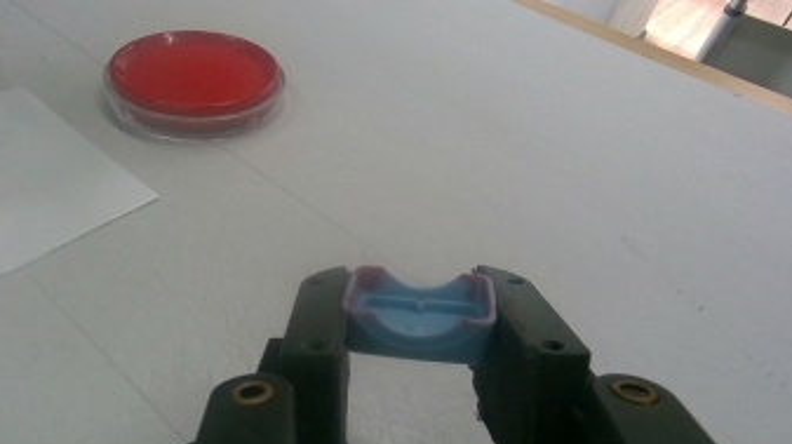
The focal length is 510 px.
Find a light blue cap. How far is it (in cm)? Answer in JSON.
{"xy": [417, 313], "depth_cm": 8.0}
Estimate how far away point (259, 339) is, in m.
0.157
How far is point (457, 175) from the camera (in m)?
0.230
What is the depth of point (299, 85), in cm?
26.4
